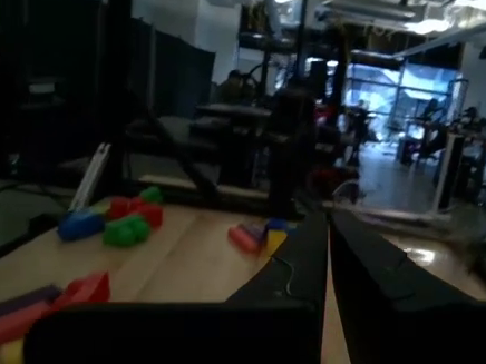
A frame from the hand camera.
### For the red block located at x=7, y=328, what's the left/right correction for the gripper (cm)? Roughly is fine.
It's 28cm to the left.

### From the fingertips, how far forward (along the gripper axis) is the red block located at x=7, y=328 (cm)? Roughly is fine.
Roughly 17cm.

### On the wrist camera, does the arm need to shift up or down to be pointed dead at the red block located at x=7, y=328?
Should be down.

